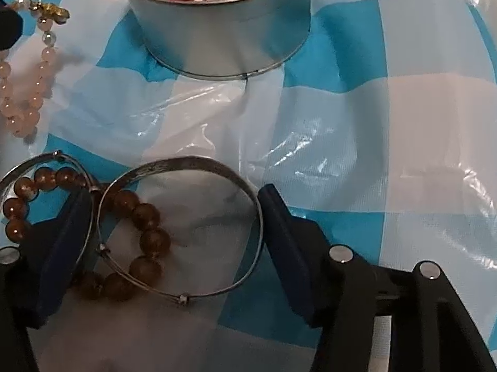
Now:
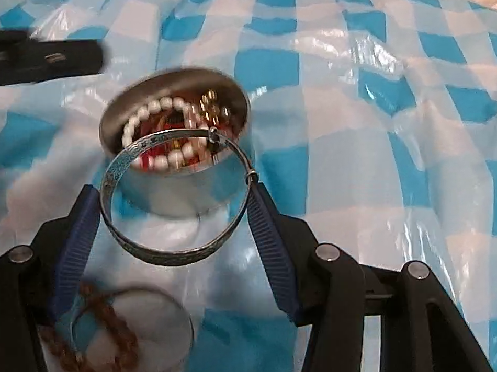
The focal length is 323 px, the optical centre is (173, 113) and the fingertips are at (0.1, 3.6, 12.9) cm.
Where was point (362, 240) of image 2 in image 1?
[456, 115]
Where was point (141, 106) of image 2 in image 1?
out of view
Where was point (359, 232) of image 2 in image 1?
[451, 103]
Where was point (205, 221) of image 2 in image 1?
[254, 83]
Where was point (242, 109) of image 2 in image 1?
out of view
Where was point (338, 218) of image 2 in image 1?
[426, 83]
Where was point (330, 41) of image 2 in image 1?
out of view
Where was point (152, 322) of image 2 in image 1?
[194, 204]
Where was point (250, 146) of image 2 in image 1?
out of view
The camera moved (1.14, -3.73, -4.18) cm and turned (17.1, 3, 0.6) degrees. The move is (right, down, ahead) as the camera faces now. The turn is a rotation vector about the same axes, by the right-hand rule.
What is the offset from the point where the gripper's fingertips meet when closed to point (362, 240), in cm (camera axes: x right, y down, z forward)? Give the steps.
In image 1: (456, 115)
Lens distortion: too large to triangulate
Depth by eye ≈ 13.4 cm
Right of the camera ≈ 9.6 cm
Down from the camera ≈ 6.5 cm
From the fingertips = (right, down, depth) − fingertips = (9.6, 6.5, 13.4) − (0.1, 3.6, 12.9) = (9.5, 2.9, 0.5) cm
Would the fingertips close on that exact spot? no
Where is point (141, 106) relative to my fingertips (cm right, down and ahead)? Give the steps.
In image 1: out of view, so can't triangulate
Depth by eye ≈ 24.8 cm
Right of the camera = (x − centre x) × depth ÷ focal length = (141 − 173) × 24.8 ÷ 323 = -2.5 cm
Down from the camera = (y − centre y) × depth ÷ focal length = (106 − 113) × 24.8 ÷ 323 = -0.5 cm
From the fingertips = (right, down, depth) − fingertips = (-2.5, -0.5, 24.8) − (0.1, 3.6, 12.9) = (-2.6, -4.1, 11.9) cm
Would the fingertips close on that exact spot? no
